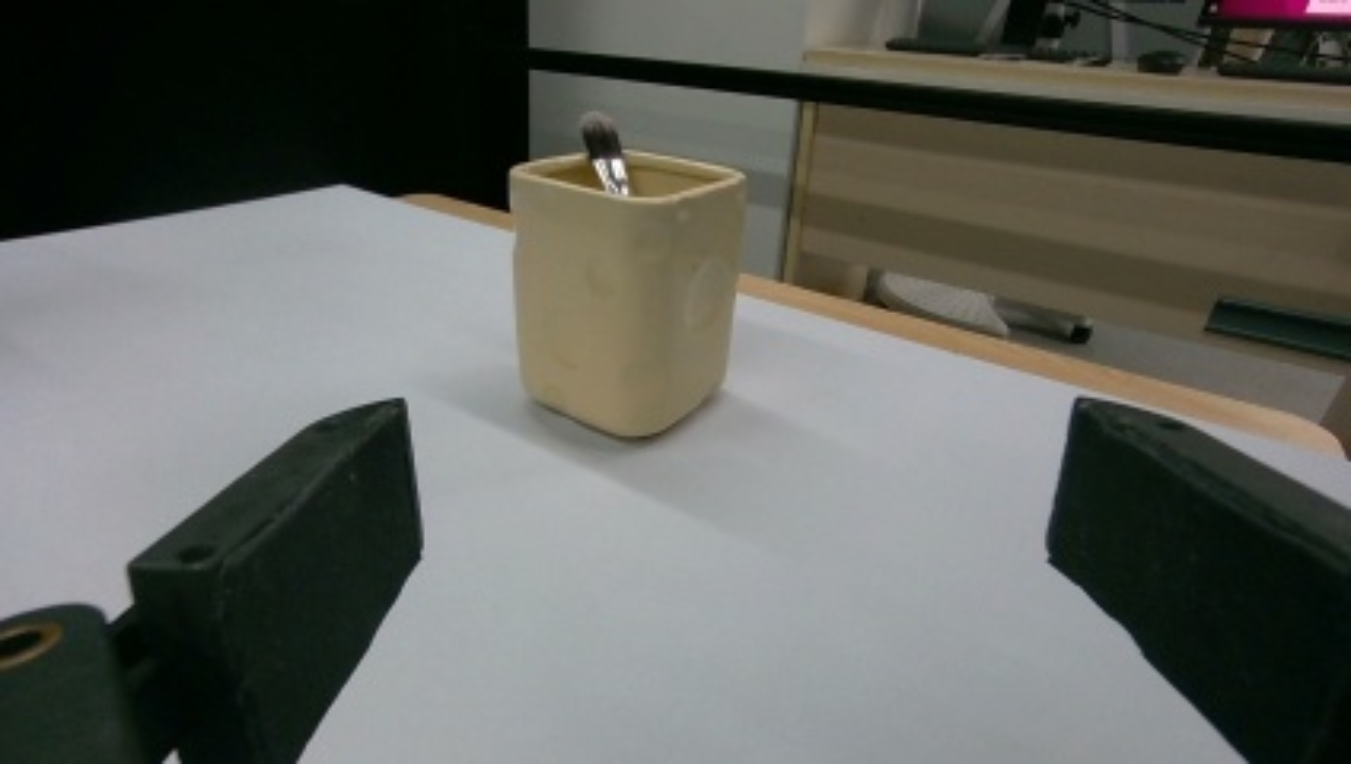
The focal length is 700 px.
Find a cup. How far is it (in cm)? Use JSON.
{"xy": [626, 262], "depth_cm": 26.0}
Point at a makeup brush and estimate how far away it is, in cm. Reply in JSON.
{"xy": [597, 125], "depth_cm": 32.0}
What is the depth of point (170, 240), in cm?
51.9
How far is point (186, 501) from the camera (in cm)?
25.6
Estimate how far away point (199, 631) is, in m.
0.051
